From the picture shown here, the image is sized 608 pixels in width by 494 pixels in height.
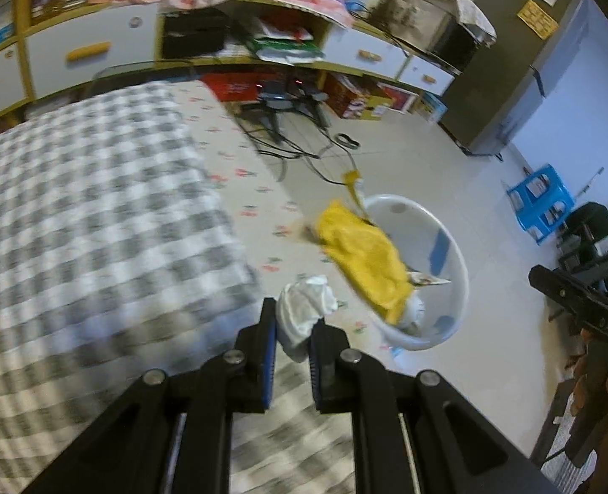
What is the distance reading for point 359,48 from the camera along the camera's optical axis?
2.477 ft

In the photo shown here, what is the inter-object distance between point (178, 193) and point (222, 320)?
0.115 metres

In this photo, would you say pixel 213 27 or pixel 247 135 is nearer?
pixel 213 27

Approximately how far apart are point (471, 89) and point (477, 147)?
40.9 centimetres

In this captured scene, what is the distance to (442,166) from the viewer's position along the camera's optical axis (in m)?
1.123

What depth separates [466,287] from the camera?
280 mm

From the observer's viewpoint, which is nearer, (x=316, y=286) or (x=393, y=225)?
(x=316, y=286)

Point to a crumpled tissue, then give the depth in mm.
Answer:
(304, 304), 107 mm

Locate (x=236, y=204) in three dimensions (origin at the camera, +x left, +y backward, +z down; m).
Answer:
(0.059, -0.222, -0.038)

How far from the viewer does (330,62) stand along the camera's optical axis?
77.1cm

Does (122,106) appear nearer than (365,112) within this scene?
Yes

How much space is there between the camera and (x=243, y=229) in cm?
21.1

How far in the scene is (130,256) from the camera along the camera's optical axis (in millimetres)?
161

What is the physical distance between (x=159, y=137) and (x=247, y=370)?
25.2 centimetres

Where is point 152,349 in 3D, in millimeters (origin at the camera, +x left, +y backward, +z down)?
(97, -138, 67)

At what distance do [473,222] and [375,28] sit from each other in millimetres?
918

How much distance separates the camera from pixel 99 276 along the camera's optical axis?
5.69 inches

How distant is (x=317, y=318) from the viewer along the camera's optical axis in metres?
0.104
